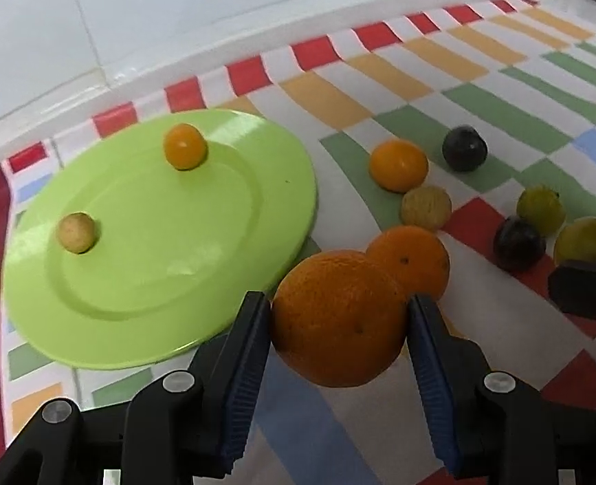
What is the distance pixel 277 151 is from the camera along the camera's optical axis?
0.273 metres

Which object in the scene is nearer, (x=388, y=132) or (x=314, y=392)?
(x=314, y=392)

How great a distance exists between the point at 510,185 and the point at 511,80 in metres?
0.151

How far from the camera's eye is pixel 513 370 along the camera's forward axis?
0.165 m

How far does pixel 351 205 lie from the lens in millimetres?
251

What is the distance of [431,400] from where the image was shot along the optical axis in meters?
0.091

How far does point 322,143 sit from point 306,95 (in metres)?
0.075

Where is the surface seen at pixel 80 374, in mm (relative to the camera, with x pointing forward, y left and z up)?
(199, 118, -73)

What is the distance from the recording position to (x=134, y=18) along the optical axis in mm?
322

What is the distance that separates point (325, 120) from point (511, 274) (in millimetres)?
188

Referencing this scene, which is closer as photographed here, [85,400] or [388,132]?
[85,400]

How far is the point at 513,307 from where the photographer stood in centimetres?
18.5

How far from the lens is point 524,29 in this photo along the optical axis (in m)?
0.400

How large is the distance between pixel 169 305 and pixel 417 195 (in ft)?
0.471

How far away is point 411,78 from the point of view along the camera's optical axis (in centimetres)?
34.5

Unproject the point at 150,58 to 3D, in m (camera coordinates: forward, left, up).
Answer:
(0.353, 0.143, 0.168)

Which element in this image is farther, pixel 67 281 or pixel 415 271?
pixel 67 281

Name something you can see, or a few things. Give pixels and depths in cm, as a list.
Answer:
- green plate (151, 272): 23.5 cm
- small yellowish fruit (75, 232): 24.2 cm
- small orange fruit (184, 145): 28.0 cm
